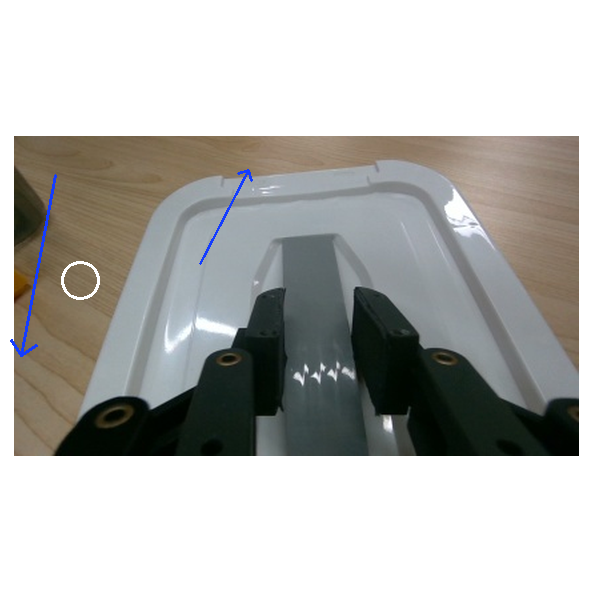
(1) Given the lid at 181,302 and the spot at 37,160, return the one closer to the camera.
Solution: the lid at 181,302
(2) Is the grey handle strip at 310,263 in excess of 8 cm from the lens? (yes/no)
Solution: yes
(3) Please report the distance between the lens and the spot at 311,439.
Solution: 7.5 cm
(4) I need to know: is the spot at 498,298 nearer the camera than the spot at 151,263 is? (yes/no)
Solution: yes
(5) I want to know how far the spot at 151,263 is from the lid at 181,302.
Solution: 2.7 cm
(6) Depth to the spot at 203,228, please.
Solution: 15.9 cm
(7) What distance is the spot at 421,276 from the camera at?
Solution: 13.0 cm
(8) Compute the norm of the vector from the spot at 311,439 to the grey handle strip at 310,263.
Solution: 6.4 cm
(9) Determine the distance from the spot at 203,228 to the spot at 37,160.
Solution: 18.1 cm
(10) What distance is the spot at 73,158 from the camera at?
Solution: 22.5 cm
